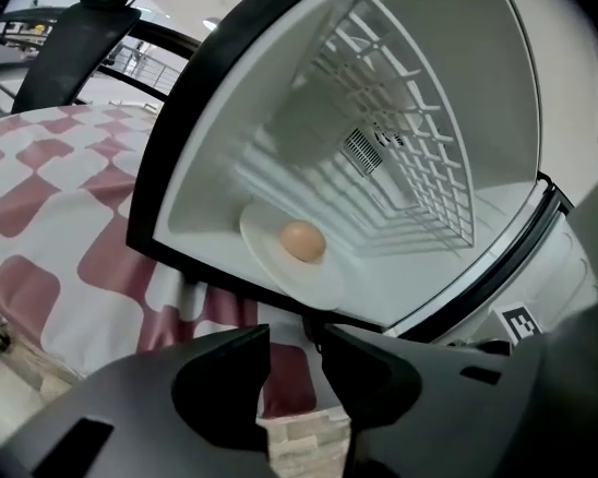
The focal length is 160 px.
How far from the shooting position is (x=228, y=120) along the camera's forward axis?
0.084 meters

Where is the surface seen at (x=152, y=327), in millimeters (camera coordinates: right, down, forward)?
(-109, 65, 88)

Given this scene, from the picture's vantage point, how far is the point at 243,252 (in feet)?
0.461

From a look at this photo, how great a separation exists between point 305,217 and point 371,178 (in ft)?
0.519

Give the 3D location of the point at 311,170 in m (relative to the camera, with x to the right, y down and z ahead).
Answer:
(0.023, -0.123, 0.285)

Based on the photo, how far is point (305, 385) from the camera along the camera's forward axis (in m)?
0.135

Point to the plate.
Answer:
(324, 281)

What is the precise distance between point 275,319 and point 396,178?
0.349 meters

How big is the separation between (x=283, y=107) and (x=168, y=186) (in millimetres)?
229

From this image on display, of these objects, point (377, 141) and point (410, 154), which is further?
point (377, 141)

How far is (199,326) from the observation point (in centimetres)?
11.2

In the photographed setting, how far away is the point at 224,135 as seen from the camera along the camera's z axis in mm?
96

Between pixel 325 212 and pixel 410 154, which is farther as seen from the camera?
pixel 325 212

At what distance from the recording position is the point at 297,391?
0.414 ft

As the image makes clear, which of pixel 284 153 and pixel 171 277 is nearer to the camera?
pixel 171 277

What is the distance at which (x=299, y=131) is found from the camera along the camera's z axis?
0.801 feet

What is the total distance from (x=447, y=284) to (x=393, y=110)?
0.909 ft

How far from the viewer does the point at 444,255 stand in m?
0.243
